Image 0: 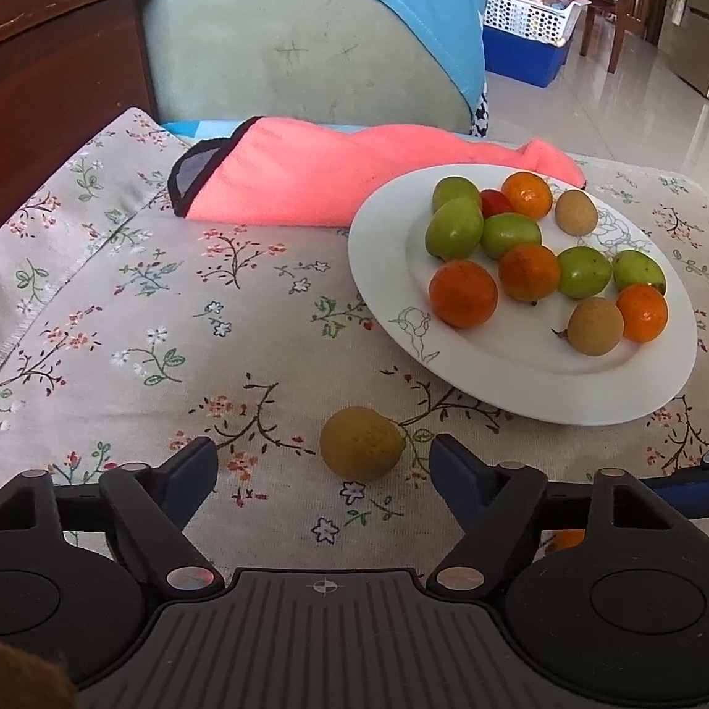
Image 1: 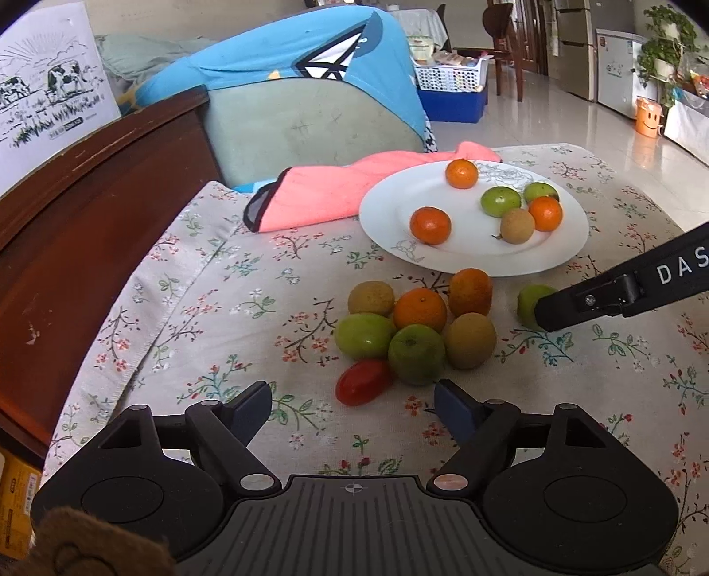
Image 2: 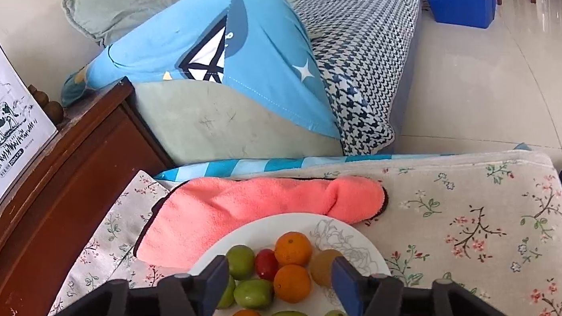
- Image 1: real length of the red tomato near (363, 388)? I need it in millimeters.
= 31
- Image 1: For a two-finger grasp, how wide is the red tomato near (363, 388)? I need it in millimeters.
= 21
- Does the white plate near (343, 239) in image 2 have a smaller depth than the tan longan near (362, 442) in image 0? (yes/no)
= no
